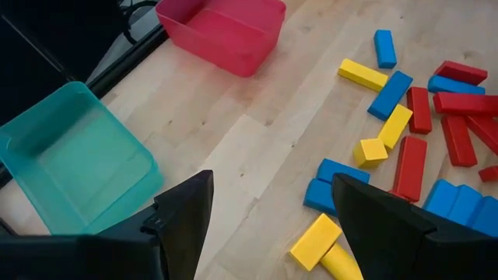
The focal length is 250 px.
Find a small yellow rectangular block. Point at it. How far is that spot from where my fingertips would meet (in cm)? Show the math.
Where the fingertips would meet: at (274, 186), depth ≈ 11.0 cm
Small yellow rectangular block: at (394, 124), depth ≈ 36.5 cm
Ahead = object depth − fingertip depth = 36.5 − 11.0 = 25.5 cm
Right of the fingertips ≈ 19.9 cm
Down from the fingertips ≈ -4.5 cm
Total distance = √(ahead² + right² + down²) = √(25.5² + 19.9² + (-4.5)²) = 32.7 cm
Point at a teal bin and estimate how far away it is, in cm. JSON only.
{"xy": [82, 166], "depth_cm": 35.4}
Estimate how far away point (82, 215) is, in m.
0.329
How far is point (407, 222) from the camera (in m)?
0.064
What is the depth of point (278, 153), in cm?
36.1
